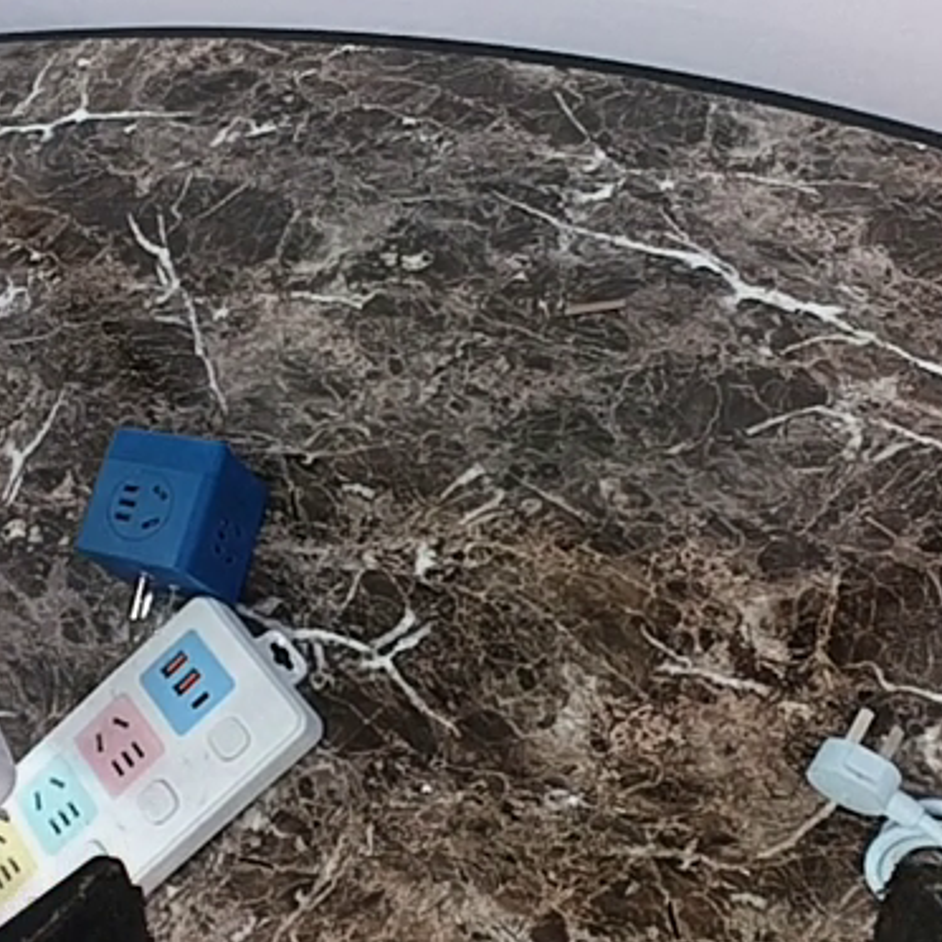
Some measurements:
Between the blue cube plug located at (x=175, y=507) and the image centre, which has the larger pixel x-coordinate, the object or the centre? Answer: The centre.
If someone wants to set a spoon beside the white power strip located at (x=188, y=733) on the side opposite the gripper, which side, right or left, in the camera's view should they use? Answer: Left.
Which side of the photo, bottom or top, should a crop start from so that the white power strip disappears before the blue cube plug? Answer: Bottom.
